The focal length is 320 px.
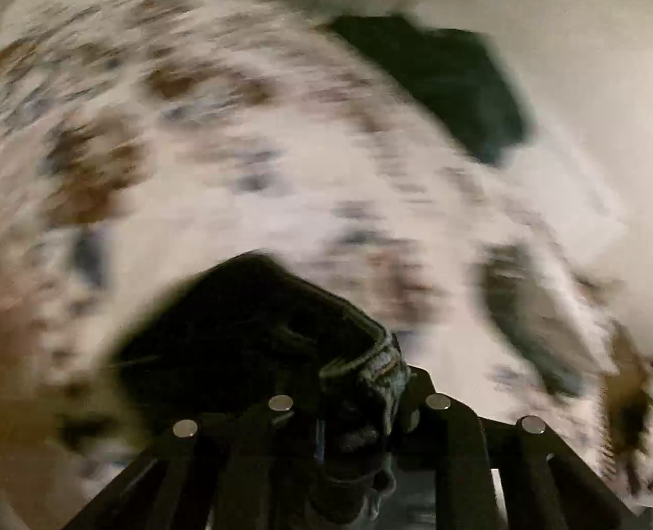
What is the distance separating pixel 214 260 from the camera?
221 millimetres

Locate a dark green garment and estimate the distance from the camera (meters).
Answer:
(452, 81), 0.885 meters

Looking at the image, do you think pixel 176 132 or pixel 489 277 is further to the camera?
pixel 489 277

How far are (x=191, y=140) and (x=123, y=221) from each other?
0.120 meters

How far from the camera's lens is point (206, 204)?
9.55 inches

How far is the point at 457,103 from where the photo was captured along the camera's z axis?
0.889 metres

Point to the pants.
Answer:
(370, 361)

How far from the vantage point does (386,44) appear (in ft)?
2.877

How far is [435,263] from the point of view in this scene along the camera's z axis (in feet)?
1.293

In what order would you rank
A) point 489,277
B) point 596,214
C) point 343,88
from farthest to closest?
point 596,214 > point 343,88 > point 489,277

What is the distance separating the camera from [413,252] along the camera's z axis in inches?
14.78

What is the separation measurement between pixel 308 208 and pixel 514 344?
35.8cm

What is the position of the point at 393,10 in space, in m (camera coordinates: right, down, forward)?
(0.335, -1.413, 1.277)

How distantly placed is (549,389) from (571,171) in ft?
4.431

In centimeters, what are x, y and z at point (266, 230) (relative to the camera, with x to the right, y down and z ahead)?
(-5.1, -2.9, 26.3)

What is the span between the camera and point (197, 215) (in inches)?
9.16

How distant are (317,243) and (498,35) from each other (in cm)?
165.9

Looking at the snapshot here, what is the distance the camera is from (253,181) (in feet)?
0.944

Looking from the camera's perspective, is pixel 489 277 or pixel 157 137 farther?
pixel 489 277

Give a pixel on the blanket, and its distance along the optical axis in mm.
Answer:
[247,168], 294 mm
